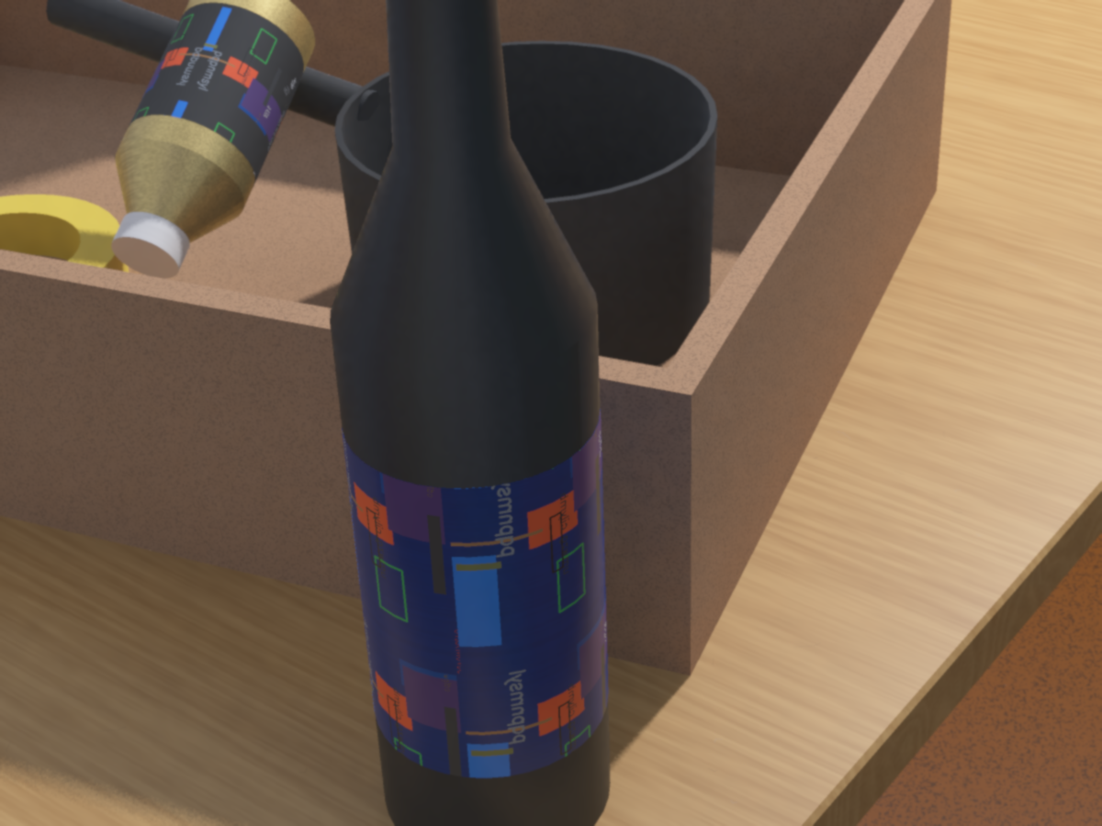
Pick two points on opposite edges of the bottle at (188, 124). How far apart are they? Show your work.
Actual size ≈ 5.7 cm
Edge pixels: (140, 103), (265, 159)
Apparent size = √((265 − 140)² + (159 − 103)²) = 137 px
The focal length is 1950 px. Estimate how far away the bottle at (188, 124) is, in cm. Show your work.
Depth = focal length × actual size ÷ apparent size = 1950 × 5.7 ÷ 137 = 81.1 cm
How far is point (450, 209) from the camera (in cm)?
51.4
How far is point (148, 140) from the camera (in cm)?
81.8
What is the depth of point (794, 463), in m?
0.800
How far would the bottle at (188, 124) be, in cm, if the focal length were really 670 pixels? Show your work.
Depth = focal length × actual size ÷ apparent size = 670 × 5.7 ÷ 137 = 27.9 cm
